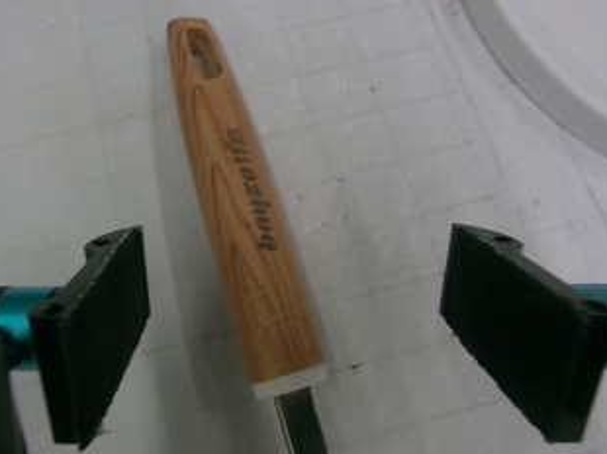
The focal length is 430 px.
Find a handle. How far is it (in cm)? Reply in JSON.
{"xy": [263, 286], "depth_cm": 10.6}
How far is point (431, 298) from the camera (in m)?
0.128
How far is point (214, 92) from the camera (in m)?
0.126
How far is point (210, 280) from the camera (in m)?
0.130
